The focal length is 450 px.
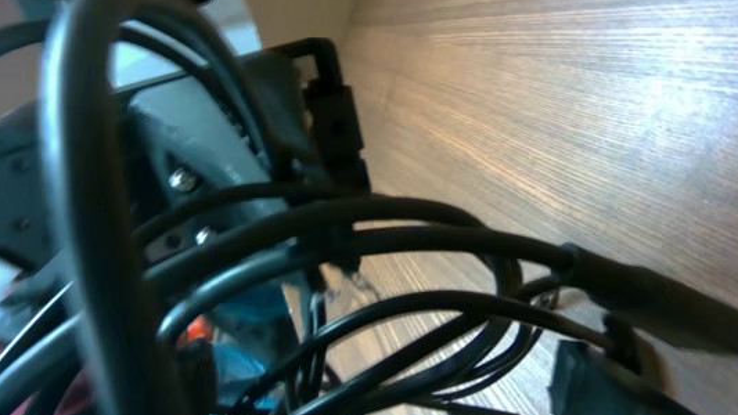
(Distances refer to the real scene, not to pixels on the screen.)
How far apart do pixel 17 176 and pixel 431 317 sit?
333mm

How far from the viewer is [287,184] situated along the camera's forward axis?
4.08 inches

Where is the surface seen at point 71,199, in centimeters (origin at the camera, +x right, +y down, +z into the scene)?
(-3.4, -0.1, 5.2)

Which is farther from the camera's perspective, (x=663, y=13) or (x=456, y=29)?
(x=456, y=29)

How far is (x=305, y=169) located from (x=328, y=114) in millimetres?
79

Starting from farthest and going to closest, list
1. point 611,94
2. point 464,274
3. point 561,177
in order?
1. point 464,274
2. point 561,177
3. point 611,94

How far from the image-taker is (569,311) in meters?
0.285

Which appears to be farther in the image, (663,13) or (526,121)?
(526,121)

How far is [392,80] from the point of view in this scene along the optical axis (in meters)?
0.578

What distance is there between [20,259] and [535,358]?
0.300m

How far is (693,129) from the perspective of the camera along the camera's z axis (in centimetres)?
22.8

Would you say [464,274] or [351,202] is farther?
[464,274]

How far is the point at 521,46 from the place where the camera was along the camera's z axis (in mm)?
360

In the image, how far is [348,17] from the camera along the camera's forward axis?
2.526 ft

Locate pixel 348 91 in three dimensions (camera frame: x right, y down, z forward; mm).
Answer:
(-8, -47, 184)

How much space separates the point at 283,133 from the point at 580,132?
0.244 m

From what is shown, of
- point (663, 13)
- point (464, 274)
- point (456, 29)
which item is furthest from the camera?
point (456, 29)

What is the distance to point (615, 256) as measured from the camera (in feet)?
0.853

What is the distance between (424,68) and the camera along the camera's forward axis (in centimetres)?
50.5

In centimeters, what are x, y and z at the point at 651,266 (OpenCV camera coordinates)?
(15.7, 3.3, 24.0)

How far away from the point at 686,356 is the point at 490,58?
0.280m

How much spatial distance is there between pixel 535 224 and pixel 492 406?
142 millimetres

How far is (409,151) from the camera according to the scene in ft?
1.682
